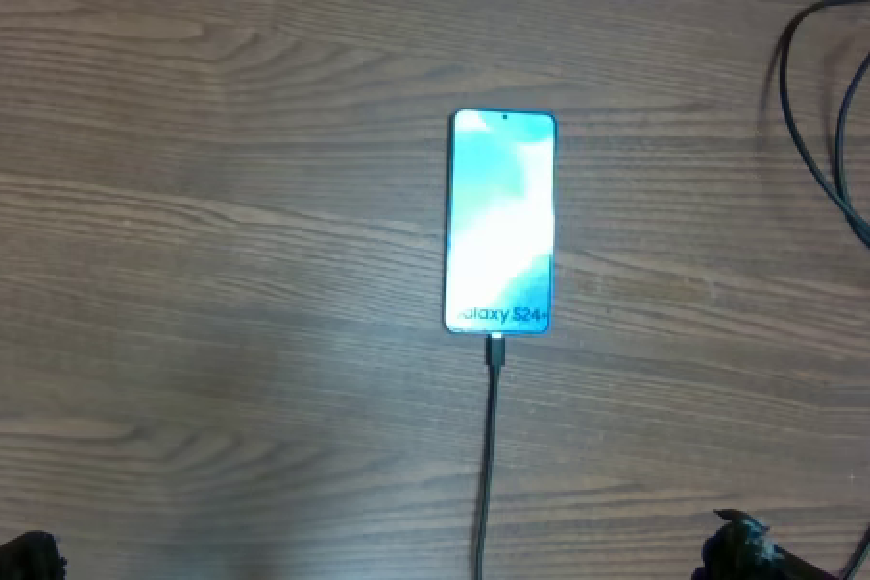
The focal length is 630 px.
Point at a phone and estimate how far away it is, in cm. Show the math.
Position in the image: (502, 141)
Opposite edges: (497, 332), (505, 111)
Apparent size = sqrt((505 - 497)**2 + (332 - 111)**2) = 221 px
Physical size ~ 15.6 cm
Distance from the camera = focal length * physical size / apparent size = 630 * 15.6 / 221 = 44.5 cm
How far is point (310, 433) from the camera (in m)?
0.44
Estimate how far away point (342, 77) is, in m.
0.44
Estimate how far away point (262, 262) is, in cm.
43.6
